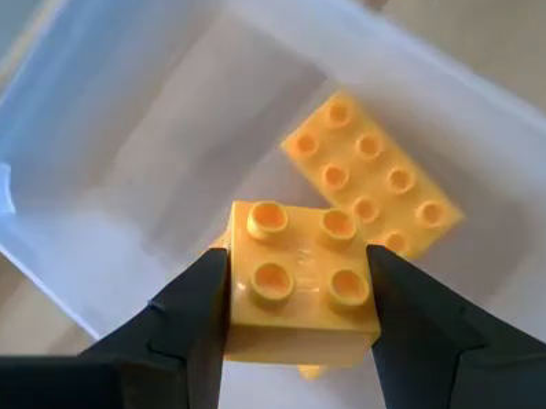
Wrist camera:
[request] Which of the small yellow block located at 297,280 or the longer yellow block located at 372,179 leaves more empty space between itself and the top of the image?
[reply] the small yellow block
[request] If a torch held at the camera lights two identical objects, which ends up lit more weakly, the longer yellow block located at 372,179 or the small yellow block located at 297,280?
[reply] the longer yellow block
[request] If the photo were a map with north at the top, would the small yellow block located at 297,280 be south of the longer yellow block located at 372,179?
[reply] yes
